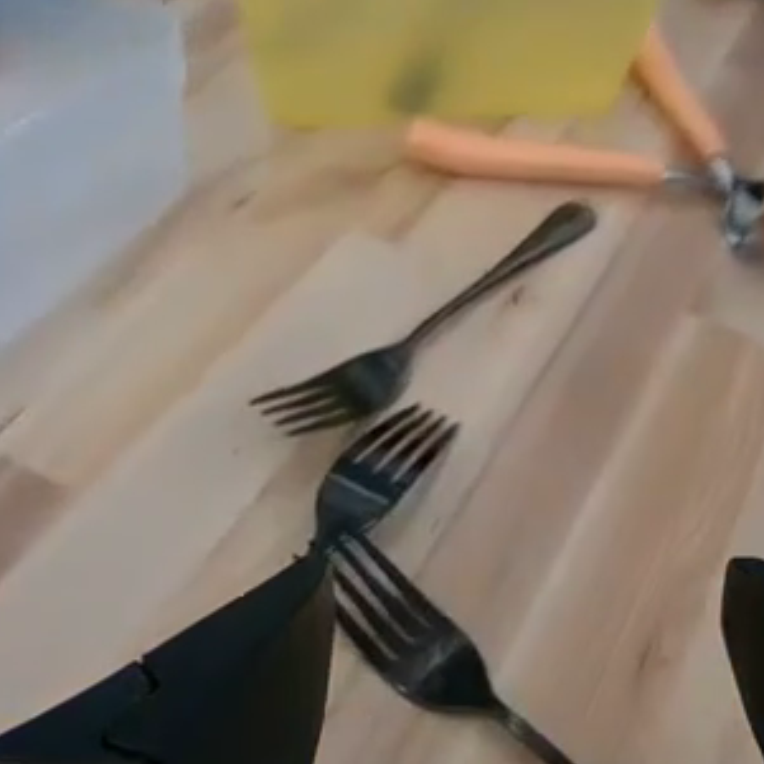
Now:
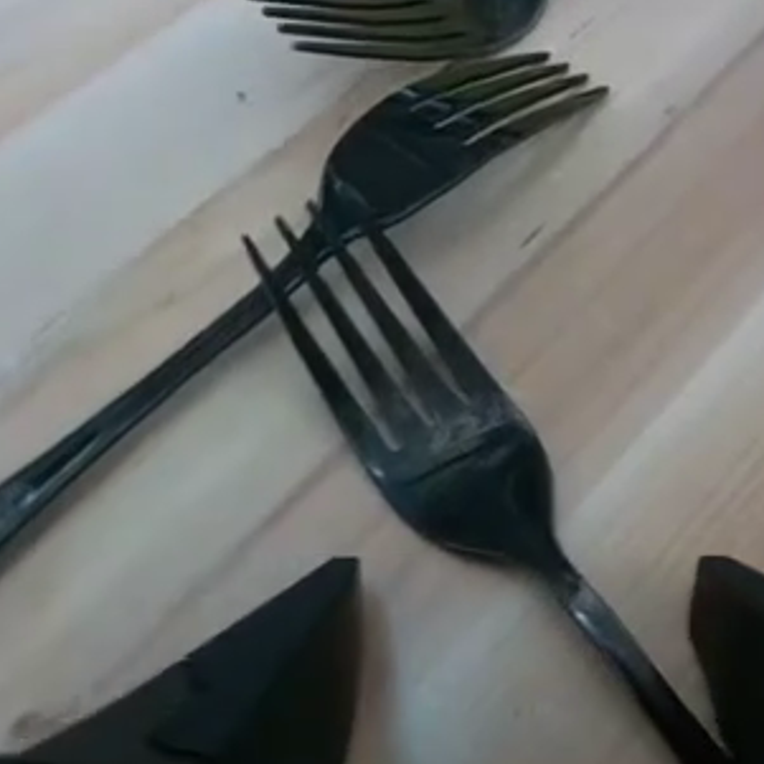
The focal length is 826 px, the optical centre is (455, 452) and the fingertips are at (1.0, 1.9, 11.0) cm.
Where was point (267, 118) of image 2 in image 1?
[256, 464]
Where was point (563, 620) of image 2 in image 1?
[502, 737]
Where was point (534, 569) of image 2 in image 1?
[483, 711]
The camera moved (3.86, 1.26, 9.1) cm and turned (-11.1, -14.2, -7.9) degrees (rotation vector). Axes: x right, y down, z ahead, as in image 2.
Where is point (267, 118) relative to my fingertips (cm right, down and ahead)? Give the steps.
Same point in image 1: (256, 464)
Lens distortion: small
Corrected for the turn = (256, 464) rotated by (11.1, 14.2, 7.9) degrees = (474, 291)
Disparity in x = 474 - 267 = 207 px
Pixels from centre = 474 - 455 = 19 px
Depth = (focal length * move right - pixels from centre * move ahead) / disparity = (826 * 3.86 - 19 * 9.1) / 207 = (3188.36 - 172.9) / 207 = 3015.46 / 207 = 14.6 cm
Right of the camera = (x - centre x) * depth / focal length = (267 - 455) * 14.6 / 826 = -3.3 cm
Down from the camera = (y - centre y) * depth / focal length = (118 - 452) * 14.6 / 826 = -5.9 cm
From the fingertips = (right, down, depth) - fingertips = (-3.3, -5.9, 14.6) - (1.0, 1.9, 11.0) = (-4.3, -7.8, 3.6) cm
Is that point where the fingertips would close? no
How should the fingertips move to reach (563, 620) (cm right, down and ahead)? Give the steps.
Same point in image 1: (502, 737)
Lens distortion: small
Corrected for the turn = (502, 737) rotated by (11.1, 14.2, 7.9) degrees = (678, 592)
Disparity in x = 678 - 563 = 115 px
Pixels from centre = 678 - 455 = 223 px
Depth = (focal length * move right - pixels from centre * move ahead) / disparity = (826 * 3.86 - 223 * 9.1) / 115 = (3188.36 - 2029.3) / 115 = 1159.06 / 115 = 10.1 cm
Right of the camera = (x - centre x) * depth / focal length = (563 - 455) * 10.1 / 826 = 1.3 cm
Down from the camera = (y - centre y) * depth / focal length = (620 - 452) * 10.1 / 826 = 2.1 cm
From the fingertips = (right, down, depth) - fingertips = (1.3, 2.1, 10.1) - (1.0, 1.9, 11.0) = (0.3, 0.2, -0.9) cm
Is that point where the fingertips would close? yes
